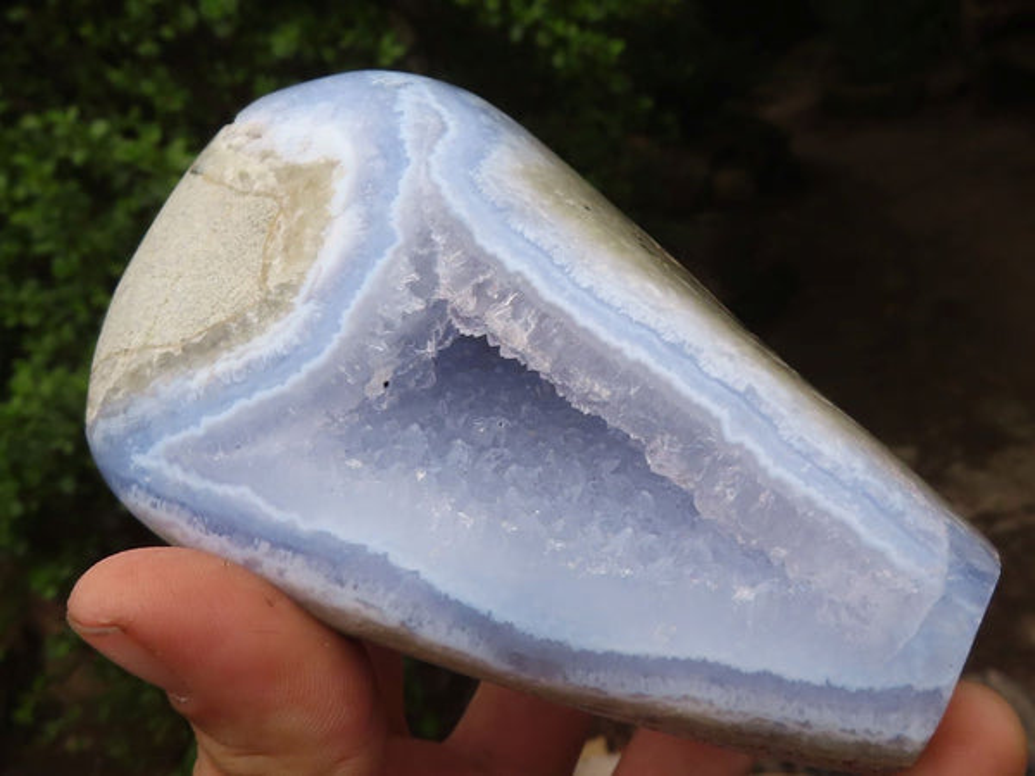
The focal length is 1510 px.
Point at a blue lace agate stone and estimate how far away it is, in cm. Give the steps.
Pixel: (514, 438)
Endpoints: (149, 231), (949, 680)
Size in pixels = √((949 - 149)² + (680 - 231)²) = 917 px
Physical size ≈ 11.2 cm
Depth = focal length · physical size / size in pixels = 1510 · 11.2 / 917 = 18.4 cm
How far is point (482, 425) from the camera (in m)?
0.185
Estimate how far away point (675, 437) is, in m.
0.184
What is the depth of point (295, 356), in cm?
18.3
